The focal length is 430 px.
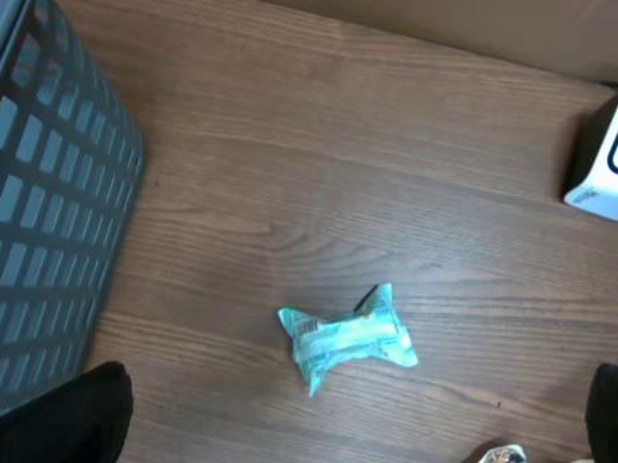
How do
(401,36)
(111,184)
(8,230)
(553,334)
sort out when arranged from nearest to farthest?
(8,230) < (111,184) < (553,334) < (401,36)

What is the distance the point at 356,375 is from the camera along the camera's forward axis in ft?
1.44

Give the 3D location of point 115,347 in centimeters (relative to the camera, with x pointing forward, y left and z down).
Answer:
(45.3, 19.3, 11.7)

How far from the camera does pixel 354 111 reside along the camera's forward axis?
48.5 cm

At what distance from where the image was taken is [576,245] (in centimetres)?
45.3

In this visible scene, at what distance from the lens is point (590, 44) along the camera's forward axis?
0.43 metres

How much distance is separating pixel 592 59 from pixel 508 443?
16.85 inches

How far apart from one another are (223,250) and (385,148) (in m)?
0.21

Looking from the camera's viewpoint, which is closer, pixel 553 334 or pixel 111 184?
pixel 111 184

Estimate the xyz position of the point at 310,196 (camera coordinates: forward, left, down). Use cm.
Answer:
(47.1, -0.3, -3.8)

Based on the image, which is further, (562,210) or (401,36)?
(401,36)

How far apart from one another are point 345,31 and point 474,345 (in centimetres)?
38.2

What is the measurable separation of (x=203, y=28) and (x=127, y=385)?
1.616 feet

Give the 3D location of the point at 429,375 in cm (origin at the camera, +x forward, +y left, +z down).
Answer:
(43.7, -12.5, 15.0)

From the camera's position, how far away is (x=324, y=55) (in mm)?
497

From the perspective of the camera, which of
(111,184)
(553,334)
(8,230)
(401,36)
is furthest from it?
(401,36)

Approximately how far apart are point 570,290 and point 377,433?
259mm

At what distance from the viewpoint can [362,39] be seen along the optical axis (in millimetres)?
499

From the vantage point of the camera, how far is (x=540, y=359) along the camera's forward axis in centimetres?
43.5

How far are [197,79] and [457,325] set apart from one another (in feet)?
1.29

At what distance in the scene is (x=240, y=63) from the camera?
0.50 m

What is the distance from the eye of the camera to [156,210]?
18.67 inches

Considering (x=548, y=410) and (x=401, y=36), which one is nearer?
(x=548, y=410)
